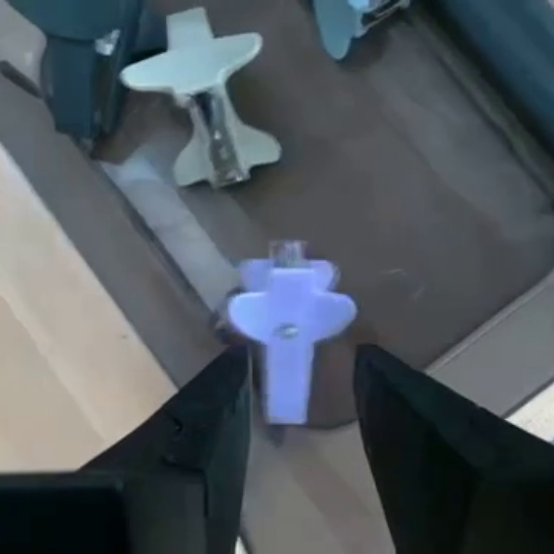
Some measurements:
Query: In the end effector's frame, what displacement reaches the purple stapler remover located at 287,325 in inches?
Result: It needs 0.2 in to the left, 0.1 in up and 0.6 in forward.
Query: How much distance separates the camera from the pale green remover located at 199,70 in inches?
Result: Maybe 5.2 in.
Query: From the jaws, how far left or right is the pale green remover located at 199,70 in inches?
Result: Roughly 1.1 in to the left.
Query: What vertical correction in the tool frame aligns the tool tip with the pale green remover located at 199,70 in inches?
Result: Estimate: 2.4 in up.
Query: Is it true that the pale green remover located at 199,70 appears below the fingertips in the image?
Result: No.
